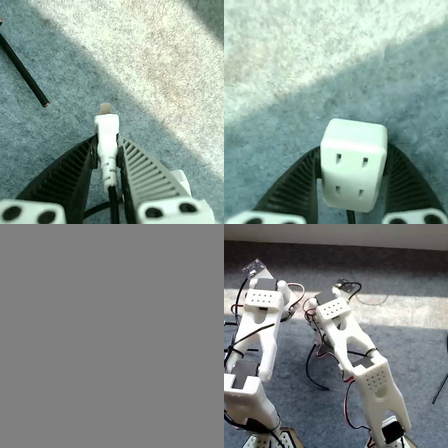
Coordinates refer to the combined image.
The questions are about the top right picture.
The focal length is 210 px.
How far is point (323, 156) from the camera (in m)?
0.101
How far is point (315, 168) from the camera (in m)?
0.102
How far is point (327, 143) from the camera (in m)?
0.098
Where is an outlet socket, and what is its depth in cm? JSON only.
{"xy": [354, 140], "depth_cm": 9.9}
